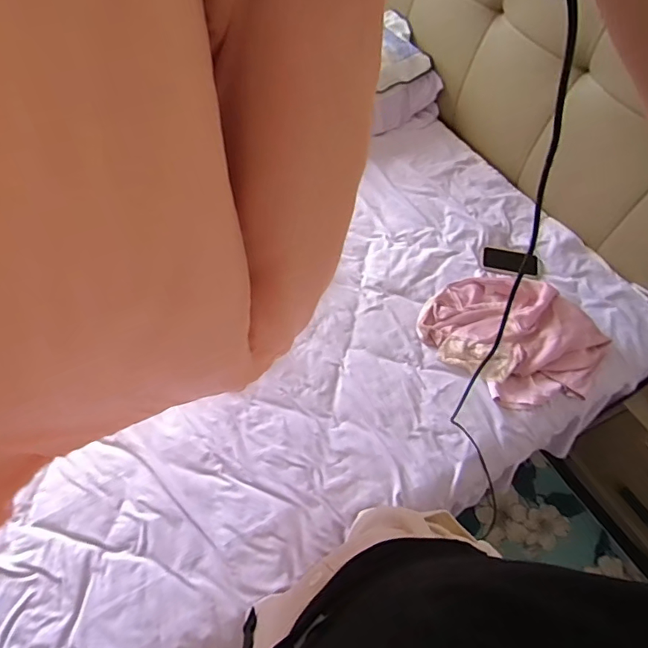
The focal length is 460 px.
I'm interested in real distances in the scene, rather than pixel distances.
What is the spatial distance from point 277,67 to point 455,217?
1060 millimetres

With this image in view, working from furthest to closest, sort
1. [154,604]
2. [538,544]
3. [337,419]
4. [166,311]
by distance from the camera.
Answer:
1. [538,544]
2. [337,419]
3. [154,604]
4. [166,311]

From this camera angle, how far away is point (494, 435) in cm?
99.7

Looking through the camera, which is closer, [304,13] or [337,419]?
[304,13]

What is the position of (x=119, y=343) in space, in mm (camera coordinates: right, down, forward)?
(-183, 18, 414)

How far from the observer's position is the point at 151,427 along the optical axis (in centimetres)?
95.9

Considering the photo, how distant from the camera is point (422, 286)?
117.5 centimetres

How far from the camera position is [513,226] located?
1287 mm

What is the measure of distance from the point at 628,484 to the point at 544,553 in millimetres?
327

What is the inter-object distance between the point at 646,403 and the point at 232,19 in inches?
50.88

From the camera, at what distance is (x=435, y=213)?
1.312 meters

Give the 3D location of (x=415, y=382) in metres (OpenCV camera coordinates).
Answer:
(0.209, 0.133, 1.051)

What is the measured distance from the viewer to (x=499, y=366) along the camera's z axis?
104.6cm

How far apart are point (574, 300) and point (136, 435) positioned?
1.105 metres

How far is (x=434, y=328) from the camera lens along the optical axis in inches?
43.66

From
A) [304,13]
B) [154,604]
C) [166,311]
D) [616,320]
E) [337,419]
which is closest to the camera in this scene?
[304,13]

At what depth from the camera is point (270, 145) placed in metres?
0.361

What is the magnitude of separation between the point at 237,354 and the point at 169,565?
511 mm

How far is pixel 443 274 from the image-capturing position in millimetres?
1208

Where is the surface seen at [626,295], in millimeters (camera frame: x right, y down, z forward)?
(756, -72, 1157)

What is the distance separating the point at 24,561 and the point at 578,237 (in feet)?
4.749

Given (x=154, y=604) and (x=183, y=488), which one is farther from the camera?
(x=183, y=488)

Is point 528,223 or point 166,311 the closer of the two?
point 166,311
